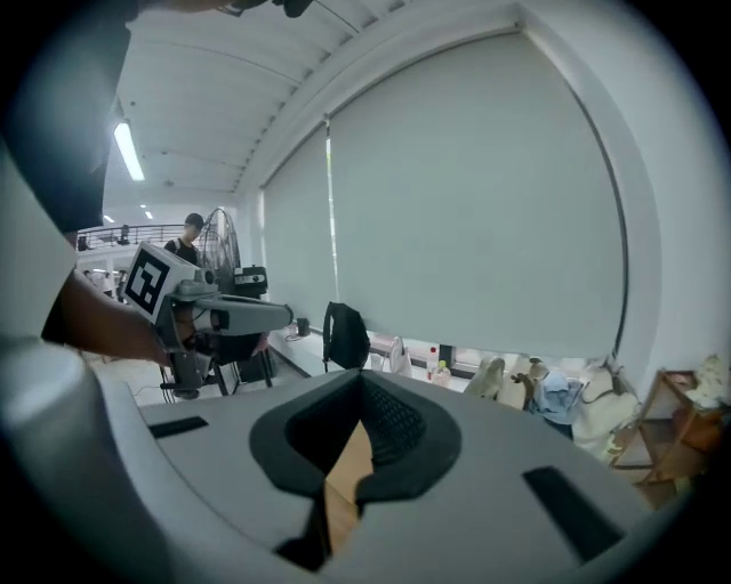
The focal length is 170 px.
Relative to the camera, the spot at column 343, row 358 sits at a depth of 1.141 meters.
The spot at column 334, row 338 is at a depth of 1.196 meters.
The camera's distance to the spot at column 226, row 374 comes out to 1.440 meters.
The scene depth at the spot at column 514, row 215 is 0.604 meters.
